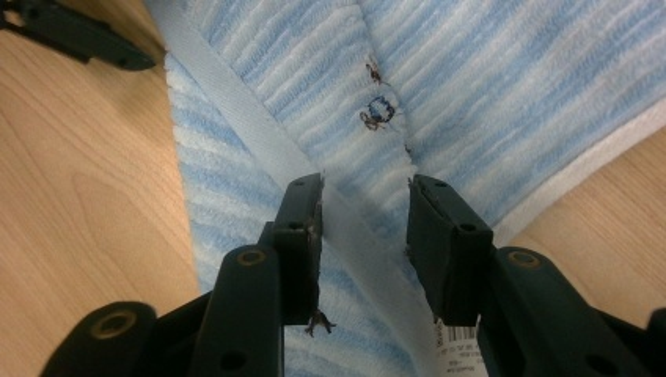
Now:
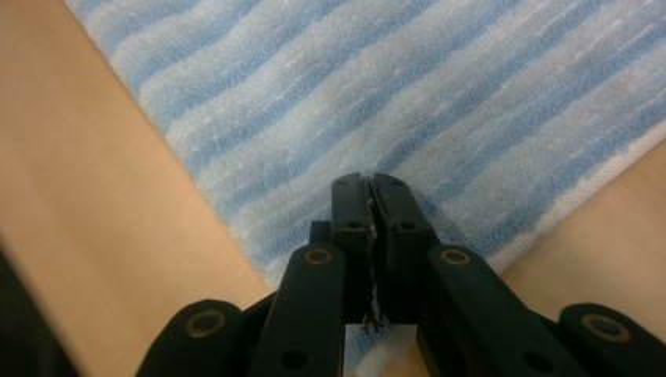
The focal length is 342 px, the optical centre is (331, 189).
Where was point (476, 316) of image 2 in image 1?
on the gripper
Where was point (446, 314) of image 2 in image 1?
on the gripper
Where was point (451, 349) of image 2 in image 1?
on the gripper
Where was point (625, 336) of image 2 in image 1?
on the gripper
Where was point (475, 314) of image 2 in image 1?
on the gripper
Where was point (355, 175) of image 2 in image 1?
moved
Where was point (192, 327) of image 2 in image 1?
on the gripper
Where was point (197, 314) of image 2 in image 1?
on the gripper
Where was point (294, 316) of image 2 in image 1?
on the gripper
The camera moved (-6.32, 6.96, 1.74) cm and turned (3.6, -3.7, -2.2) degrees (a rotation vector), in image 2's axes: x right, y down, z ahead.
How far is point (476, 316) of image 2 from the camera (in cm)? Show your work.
Match in image 1: it moves with the camera, so can't triangulate
Depth by eye: about 5.6 cm
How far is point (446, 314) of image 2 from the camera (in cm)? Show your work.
Match in image 1: it moves with the camera, so can't triangulate
Depth by eye: about 6.3 cm
